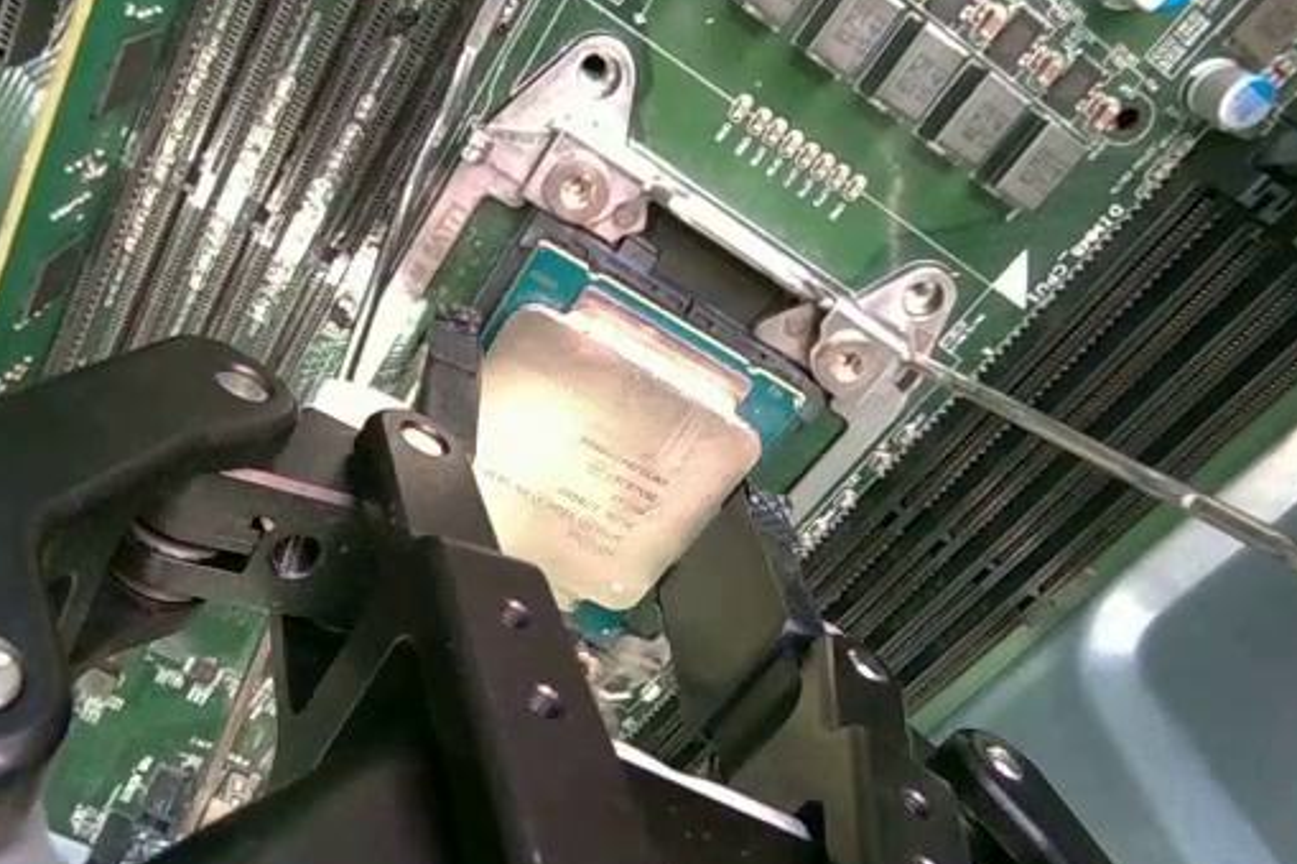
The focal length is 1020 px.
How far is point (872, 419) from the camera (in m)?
0.154
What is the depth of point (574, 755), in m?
0.074
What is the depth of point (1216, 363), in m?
0.145
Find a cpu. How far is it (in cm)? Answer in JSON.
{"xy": [633, 421], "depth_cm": 14.5}
